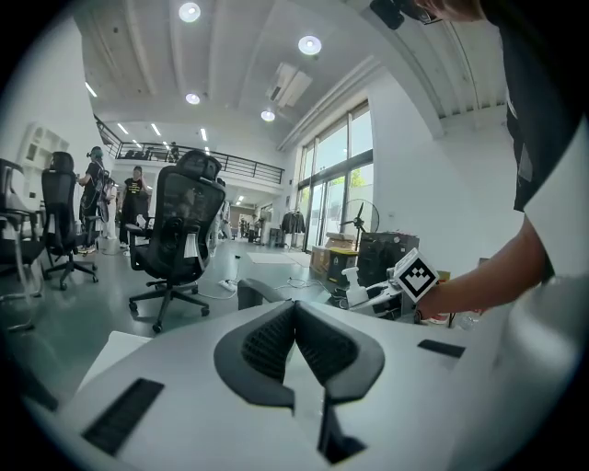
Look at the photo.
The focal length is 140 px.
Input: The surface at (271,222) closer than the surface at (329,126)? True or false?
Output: false
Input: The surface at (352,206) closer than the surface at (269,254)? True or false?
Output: true
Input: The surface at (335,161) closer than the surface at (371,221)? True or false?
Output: false
